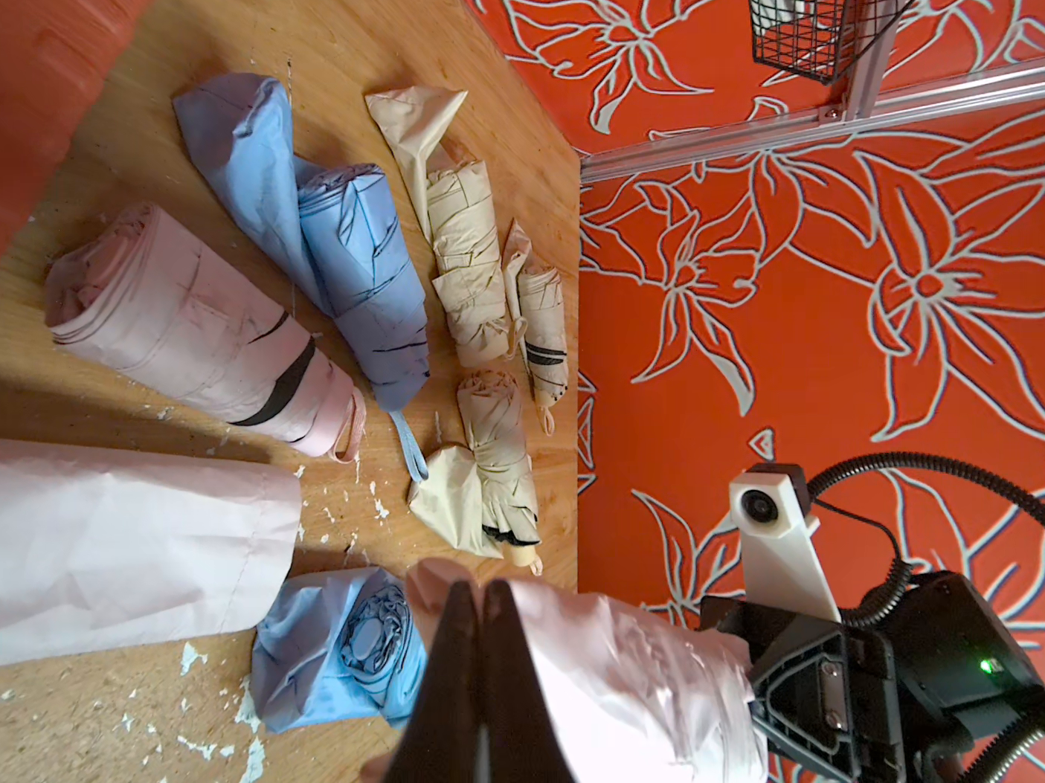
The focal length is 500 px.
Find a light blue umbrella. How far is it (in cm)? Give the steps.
Pixel: (320, 217)
Endpoints: (300, 288), (398, 220)
Size in the image = sqrt((398 - 300)^2 + (288 - 220)^2) = 119 px
Real size: about 7.7 cm
Depth = focal length * real size / size in the image = 500 * 7.7 / 119 = 32.4 cm
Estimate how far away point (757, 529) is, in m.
0.326
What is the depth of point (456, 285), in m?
0.443
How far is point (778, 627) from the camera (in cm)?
30.7
